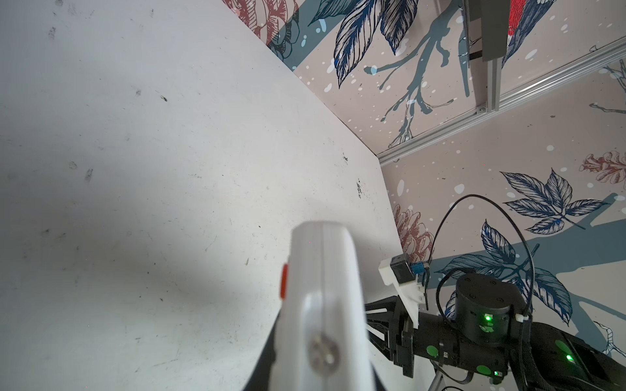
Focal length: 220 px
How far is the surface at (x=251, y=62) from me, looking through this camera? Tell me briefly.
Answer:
The camera sees the surface at (x=251, y=62) at a depth of 40.1 cm.
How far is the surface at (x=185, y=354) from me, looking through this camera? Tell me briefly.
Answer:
The camera sees the surface at (x=185, y=354) at a depth of 18.2 cm.
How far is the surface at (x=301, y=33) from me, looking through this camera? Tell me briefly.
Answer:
The camera sees the surface at (x=301, y=33) at a depth of 49.7 cm.
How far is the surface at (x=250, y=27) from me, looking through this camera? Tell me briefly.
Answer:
The camera sees the surface at (x=250, y=27) at a depth of 46.6 cm.
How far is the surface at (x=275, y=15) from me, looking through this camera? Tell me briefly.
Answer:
The camera sees the surface at (x=275, y=15) at a depth of 45.8 cm.
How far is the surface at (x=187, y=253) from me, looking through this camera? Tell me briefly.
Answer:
The camera sees the surface at (x=187, y=253) at a depth of 20.9 cm.
